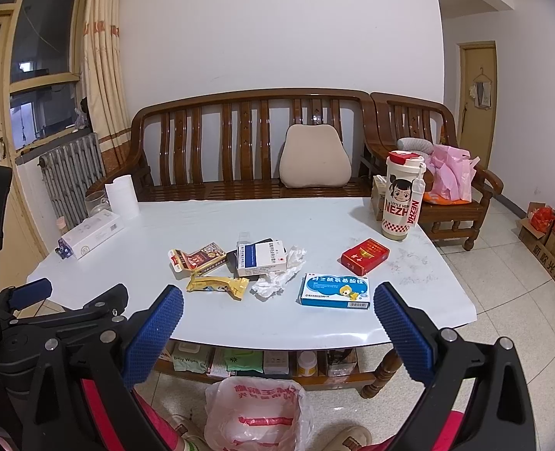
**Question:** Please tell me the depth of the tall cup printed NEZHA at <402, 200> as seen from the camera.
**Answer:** 44.1 cm

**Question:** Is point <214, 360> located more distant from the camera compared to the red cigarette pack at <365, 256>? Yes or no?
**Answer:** yes

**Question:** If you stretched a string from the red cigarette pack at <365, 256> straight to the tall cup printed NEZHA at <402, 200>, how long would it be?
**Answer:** 14.3 cm

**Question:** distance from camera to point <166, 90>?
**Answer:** 136.0 cm

